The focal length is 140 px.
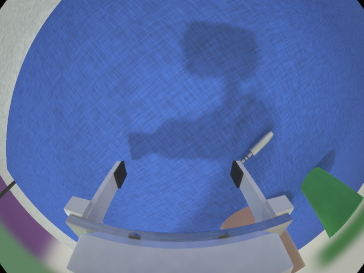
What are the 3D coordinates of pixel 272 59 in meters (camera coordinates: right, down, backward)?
(0.081, -0.068, -0.091)

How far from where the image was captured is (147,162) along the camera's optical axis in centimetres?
12.5

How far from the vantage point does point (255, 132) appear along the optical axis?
0.116 m

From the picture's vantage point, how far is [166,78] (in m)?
0.099

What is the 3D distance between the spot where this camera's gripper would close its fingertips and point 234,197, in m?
0.091

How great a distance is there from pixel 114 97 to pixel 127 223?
174mm

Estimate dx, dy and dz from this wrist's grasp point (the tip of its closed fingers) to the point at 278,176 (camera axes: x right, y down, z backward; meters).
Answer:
(0.123, 0.024, -0.033)

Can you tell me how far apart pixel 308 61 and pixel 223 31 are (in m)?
0.105

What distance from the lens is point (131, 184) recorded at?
0.443 feet

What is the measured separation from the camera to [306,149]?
12.7 cm

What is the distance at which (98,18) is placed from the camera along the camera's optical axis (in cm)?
7.4

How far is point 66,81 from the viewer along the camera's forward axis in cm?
9.3

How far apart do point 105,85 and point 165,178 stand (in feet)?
0.338

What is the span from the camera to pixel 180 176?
0.132 metres

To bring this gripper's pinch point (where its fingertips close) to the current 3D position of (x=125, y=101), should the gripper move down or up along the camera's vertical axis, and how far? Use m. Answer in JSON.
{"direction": "up", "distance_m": 0.054}

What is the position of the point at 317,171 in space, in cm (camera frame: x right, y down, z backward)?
(20.3, 5.3, -13.1)

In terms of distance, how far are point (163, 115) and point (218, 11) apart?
0.330 ft

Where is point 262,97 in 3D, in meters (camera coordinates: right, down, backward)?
(0.071, -0.034, -0.105)

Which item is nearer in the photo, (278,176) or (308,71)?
(308,71)

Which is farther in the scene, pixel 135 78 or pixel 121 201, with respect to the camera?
pixel 121 201

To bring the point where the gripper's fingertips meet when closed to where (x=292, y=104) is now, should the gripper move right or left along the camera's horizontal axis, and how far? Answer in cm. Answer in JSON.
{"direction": "right", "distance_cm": 11.5}

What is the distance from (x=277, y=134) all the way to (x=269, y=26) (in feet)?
0.352

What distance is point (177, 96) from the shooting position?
4.10 inches

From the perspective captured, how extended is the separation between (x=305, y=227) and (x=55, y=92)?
2.071 feet
